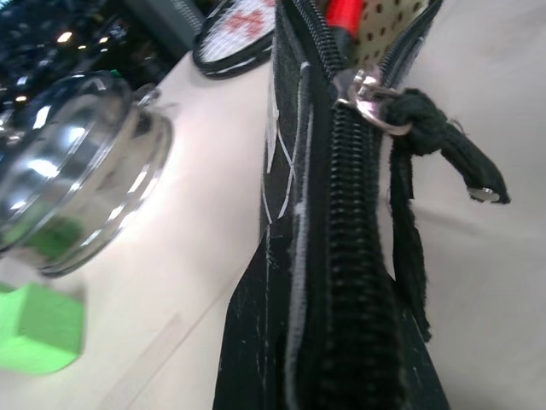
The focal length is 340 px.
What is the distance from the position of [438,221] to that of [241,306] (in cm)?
10.8

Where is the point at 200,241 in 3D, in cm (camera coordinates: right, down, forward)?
(-5.1, 2.4, 23.7)

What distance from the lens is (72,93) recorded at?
329 millimetres

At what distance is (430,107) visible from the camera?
0.063m

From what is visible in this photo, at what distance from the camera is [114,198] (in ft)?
0.980

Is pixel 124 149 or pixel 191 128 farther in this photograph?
pixel 191 128

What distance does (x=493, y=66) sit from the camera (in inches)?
6.90

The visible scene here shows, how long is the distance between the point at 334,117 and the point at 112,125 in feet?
0.960

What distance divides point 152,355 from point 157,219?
0.122m

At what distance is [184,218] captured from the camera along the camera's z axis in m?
0.268

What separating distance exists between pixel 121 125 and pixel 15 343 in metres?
0.188

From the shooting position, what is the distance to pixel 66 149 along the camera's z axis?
0.291m

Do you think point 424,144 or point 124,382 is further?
point 124,382

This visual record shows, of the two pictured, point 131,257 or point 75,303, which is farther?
point 131,257

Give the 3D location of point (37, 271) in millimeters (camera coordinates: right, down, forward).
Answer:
(-252, 68, 358)

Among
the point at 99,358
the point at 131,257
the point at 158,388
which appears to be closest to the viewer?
the point at 158,388

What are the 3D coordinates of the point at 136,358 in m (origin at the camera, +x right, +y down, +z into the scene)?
(-0.085, 0.094, 0.209)

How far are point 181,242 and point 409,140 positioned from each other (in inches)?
8.35

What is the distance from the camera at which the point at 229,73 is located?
0.356 m

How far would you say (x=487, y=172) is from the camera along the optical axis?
70 mm

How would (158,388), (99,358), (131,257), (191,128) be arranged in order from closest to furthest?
(158,388) → (99,358) → (131,257) → (191,128)

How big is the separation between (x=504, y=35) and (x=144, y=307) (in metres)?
0.275

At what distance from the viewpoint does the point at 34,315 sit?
0.219m
